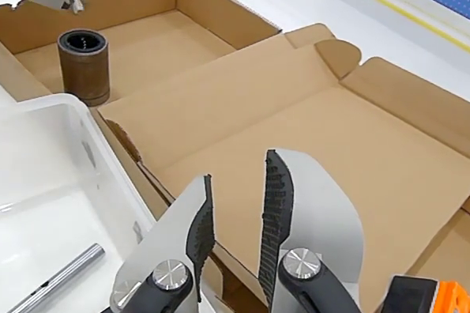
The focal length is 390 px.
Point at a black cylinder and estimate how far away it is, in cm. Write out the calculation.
Position in the image: (82, 51)
Endpoints: (60, 70), (108, 65)
Apparent size = sqrt((108 - 60)^2 + (70 - 65)^2) = 48 px
Real size ≈ 5.0 cm
Depth = focal length * real size / apparent size = 390 * 5.0 / 48 = 40.6 cm
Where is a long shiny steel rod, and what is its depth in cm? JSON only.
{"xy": [69, 274], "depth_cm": 30.3}
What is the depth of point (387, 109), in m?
0.456
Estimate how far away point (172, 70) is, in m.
0.509
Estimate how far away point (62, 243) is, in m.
0.329
